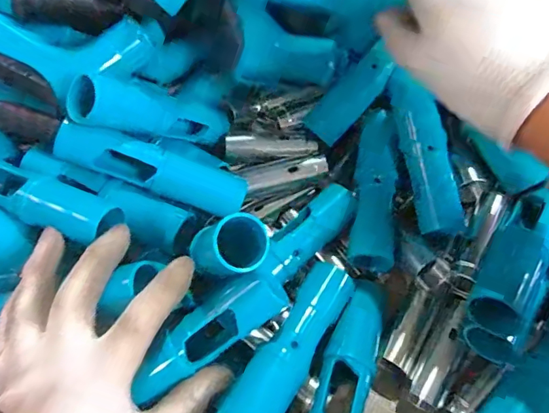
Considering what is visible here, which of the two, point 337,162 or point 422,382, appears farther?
point 337,162

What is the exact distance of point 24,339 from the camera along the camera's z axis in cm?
24.9

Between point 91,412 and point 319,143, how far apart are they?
227 millimetres

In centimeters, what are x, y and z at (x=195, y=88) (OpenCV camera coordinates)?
(-6.2, -9.3, 36.2)

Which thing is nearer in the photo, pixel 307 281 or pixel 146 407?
pixel 146 407

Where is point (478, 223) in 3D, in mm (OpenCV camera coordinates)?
(134, 11, 309)

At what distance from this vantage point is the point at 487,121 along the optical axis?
22.7 centimetres

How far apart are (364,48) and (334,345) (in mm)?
204

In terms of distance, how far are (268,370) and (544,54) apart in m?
0.205

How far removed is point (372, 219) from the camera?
31.1 centimetres

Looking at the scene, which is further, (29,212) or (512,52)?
(29,212)

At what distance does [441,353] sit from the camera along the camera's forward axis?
0.290 meters

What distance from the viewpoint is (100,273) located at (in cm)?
25.3

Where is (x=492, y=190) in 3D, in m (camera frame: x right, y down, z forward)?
(0.150, -0.011, 0.320)

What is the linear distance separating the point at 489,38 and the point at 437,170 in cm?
11.4

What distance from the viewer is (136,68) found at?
1.042 feet

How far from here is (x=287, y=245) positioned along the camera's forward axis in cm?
29.9

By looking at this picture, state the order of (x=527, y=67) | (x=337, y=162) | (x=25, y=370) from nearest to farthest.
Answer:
(x=527, y=67)
(x=25, y=370)
(x=337, y=162)

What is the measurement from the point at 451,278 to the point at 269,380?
137mm

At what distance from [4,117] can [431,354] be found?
0.326 m

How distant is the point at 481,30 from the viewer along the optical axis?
0.213 m

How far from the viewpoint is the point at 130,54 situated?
30.9 cm

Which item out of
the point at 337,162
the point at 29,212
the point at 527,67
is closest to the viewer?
the point at 527,67
